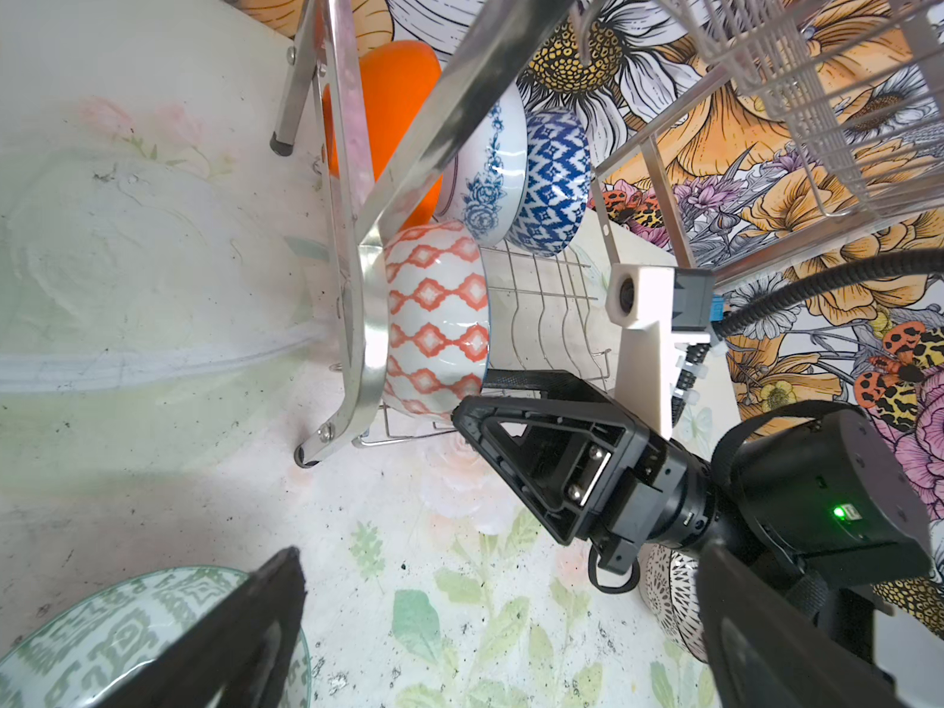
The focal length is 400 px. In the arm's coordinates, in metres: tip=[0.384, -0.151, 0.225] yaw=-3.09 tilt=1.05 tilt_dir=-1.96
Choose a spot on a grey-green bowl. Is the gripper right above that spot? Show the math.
Grey-green bowl: at (100, 638)
Spot straight below the gripper: (292, 556)
Gap right in the picture ≈ -0.077 m
Gap up in the picture ≈ -0.029 m
Picture right, in the arm's axes = (cos(yaw), sin(yaw)) = (cos(-3.09), sin(-3.09)) = (-0.999, -0.052)
Picture up, in the arm's axes = (-sin(yaw), cos(yaw)) = (0.052, -0.999)
Move = gap right · picture right + gap up · picture up = -0.077 · (-0.999, -0.052) + (-0.029) · (0.052, -0.999) = (0.075, 0.033) m
New position = tip + move = (0.384, -0.151) + (0.075, 0.033) = (0.459, -0.118) m
Distance to move = √(0.075² + 0.033²) = 0.082 m
Lined up (within 0.02 m)? 0.082 ≥ 0.02, so no
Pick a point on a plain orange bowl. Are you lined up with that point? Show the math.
Plain orange bowl: at (391, 105)
Spot straight below the gripper: (292, 556)
Gap right in the picture ≈ -0.021 m (as if seen from straight overhead; perspective puts the point's pixel right of the landing spot)
Gap up in the picture ≈ 0.216 m
Picture right, in the arm's axes = (cos(yaw), sin(yaw)) = (cos(-3.09), sin(-3.09)) = (-0.999, -0.052)
Picture up, in the arm's axes = (-sin(yaw), cos(yaw)) = (0.052, -0.999)
Move = gap right · picture right + gap up · picture up = -0.021 · (-0.999, -0.052) + 0.216 · (0.052, -0.999) = (0.032, -0.215) m
New position = tip + move = (0.384, -0.151) + (0.032, -0.215) = (0.416, -0.366) m
Distance to move = √(0.032² + (-0.215)²) = 0.217 m
Lined up (within 0.02 m)? 0.217 ≥ 0.02, so no
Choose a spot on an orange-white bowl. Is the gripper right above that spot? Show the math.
Orange-white bowl: at (434, 316)
Spot straight below the gripper: (292, 556)
Gap right in the picture ≈ 0.013 m
Gap up in the picture ≈ 0.099 m
Picture right, in the arm's axes = (cos(yaw), sin(yaw)) = (cos(-3.09), sin(-3.09)) = (-0.999, -0.052)
Picture up, in the arm's axes = (-sin(yaw), cos(yaw)) = (0.052, -0.999)
Move = gap right · picture right + gap up · picture up = 0.013 · (-0.999, -0.052) + 0.099 · (0.052, -0.999) = (-0.008, -0.100) m
New position = tip + move = (0.384, -0.151) + (-0.008, -0.100) = (0.376, -0.251) m
Distance to move = √((-0.008)² + (-0.100)²) = 0.100 m
Lined up (within 0.02 m)? 0.100 ≥ 0.02, so no
